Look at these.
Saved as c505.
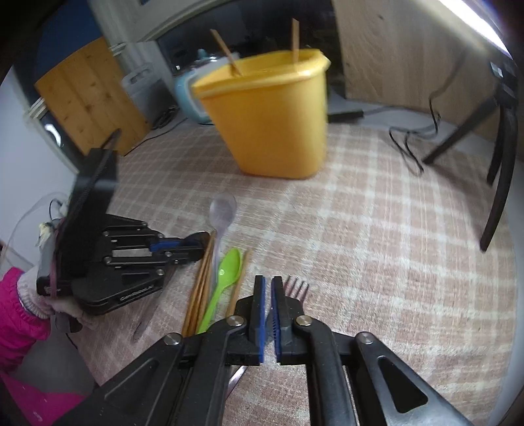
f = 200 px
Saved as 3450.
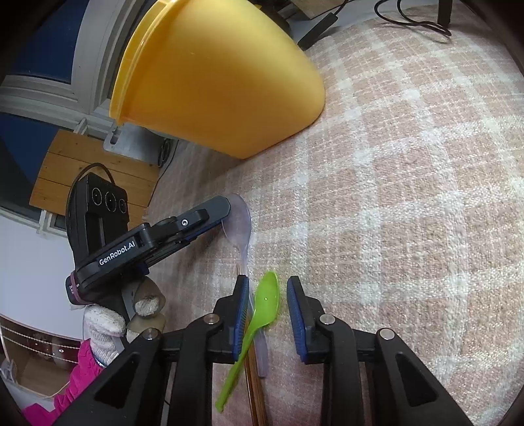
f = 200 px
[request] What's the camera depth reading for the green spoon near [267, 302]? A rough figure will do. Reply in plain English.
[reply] That's 134 millimetres.
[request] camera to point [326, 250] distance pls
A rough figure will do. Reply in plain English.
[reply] About 116 millimetres.
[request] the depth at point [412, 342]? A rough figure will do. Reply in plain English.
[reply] Close to 66 millimetres.
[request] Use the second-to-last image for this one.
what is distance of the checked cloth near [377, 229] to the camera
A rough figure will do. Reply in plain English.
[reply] Roughly 187 millimetres.
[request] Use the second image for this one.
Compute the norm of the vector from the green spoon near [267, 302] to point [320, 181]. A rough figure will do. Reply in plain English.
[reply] About 91 millimetres, straight-line.
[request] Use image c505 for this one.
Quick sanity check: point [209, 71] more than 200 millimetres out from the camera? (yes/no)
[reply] Yes
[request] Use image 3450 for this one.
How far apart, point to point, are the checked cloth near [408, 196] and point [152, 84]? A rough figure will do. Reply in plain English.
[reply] Somewhere around 164 millimetres.
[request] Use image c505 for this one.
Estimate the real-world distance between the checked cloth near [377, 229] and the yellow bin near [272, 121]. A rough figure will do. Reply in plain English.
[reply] Best guess: 153 millimetres.
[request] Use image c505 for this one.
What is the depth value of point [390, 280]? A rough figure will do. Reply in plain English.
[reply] It's about 156 millimetres away.
